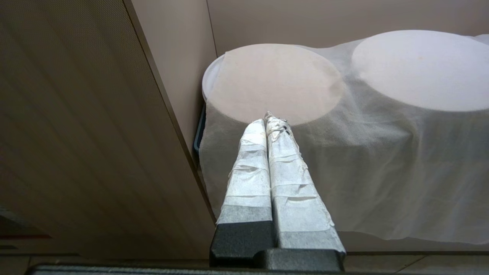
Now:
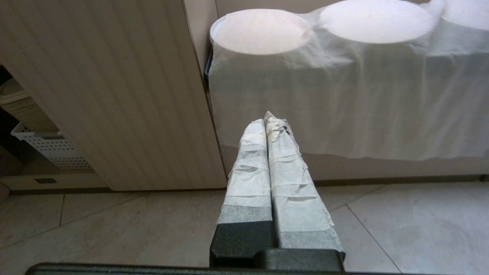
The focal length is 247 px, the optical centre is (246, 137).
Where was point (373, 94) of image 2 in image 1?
[431, 175]
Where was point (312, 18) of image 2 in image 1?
[340, 59]
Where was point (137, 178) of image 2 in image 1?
[115, 248]
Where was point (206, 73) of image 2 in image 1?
[196, 148]
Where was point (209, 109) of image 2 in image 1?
[201, 188]
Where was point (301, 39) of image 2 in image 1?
[330, 97]
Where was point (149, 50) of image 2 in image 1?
[108, 126]
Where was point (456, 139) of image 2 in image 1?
out of view
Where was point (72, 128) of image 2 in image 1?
[20, 205]
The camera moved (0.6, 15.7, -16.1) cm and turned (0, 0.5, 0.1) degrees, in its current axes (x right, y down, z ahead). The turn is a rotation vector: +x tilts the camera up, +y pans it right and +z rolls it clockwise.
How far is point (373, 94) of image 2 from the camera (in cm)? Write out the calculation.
In image 1: (431, 175)
Lens distortion: small
Corrected for the turn = (431, 175) rotated by (0, -0.5, -0.1) degrees = (428, 174)
Parallax in y = 174 - 94 = 80 px
Pixels from centre = 174 - 137 = 37 px
Depth = (focal length * move down - pixels from centre * move ahead) / parallax = (247 * 15.7 - 37 * (-16.1)) / 80 = (3877.9 - (-595.7)) / 80 = 4473.6 / 80 = 55.9 cm
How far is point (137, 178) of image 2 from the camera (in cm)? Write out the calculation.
In image 1: (115, 248)
Lens distortion: small
Corrected for the turn = (115, 248) rotated by (0, -0.5, -0.1) degrees = (112, 249)
Parallax in y = 249 - 178 = 71 px
Pixels from centre = 249 - 137 = 112 px
Depth = (focal length * move down - pixels from centre * move ahead) / parallax = (247 * 15.7 - 112 * (-16.1)) / 71 = (3877.9 - (-1803.2)) / 71 = 5681.1 / 71 = 80.0 cm
